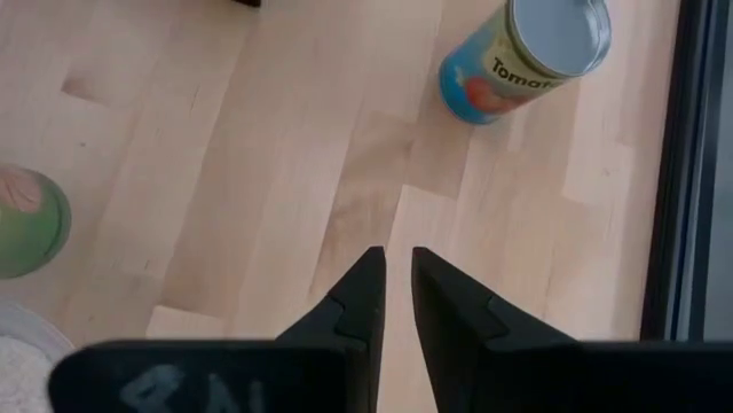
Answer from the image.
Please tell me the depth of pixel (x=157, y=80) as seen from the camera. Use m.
0.248 metres
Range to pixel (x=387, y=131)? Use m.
0.284 metres
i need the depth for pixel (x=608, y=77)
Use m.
0.341 metres
